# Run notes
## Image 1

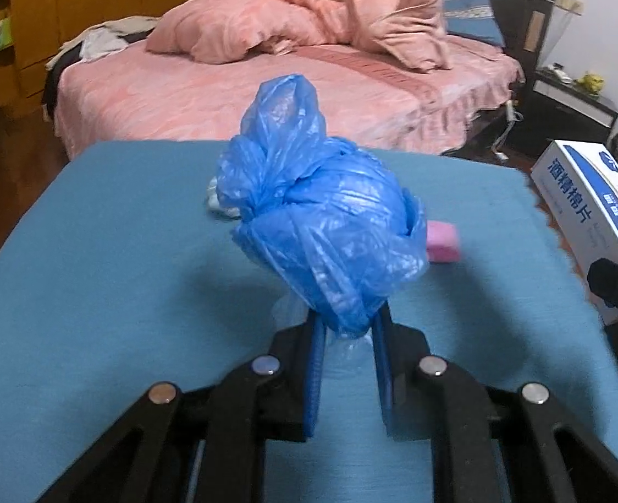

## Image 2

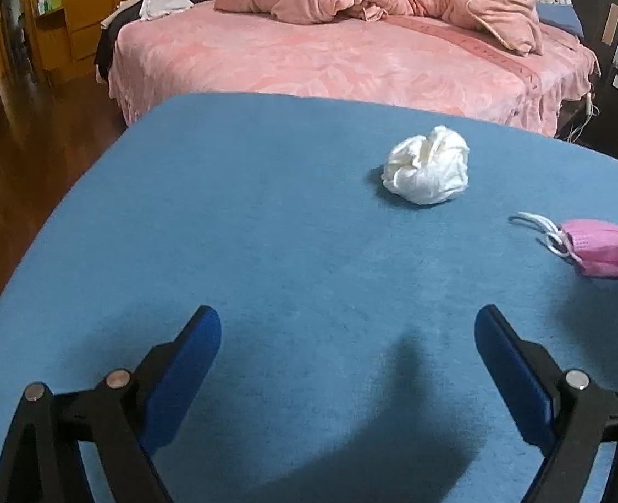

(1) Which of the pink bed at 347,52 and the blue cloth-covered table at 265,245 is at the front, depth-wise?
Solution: The blue cloth-covered table
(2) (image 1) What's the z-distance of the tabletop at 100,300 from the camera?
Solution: About 222 mm
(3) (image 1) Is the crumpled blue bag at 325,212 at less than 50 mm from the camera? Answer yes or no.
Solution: No
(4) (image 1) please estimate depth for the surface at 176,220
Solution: About 287 mm
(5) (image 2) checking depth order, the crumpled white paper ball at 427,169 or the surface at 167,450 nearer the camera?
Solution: The surface at 167,450
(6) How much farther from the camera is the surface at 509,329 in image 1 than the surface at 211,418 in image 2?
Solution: 92 mm
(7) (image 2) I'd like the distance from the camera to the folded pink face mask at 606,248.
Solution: About 154 mm
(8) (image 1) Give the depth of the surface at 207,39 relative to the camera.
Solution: About 760 mm
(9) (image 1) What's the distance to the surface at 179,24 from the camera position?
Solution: About 799 mm
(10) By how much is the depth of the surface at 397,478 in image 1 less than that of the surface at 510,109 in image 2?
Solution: 414 mm
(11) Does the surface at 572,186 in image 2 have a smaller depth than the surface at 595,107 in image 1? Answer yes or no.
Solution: Yes
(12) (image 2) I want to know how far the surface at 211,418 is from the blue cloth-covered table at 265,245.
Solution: About 97 mm
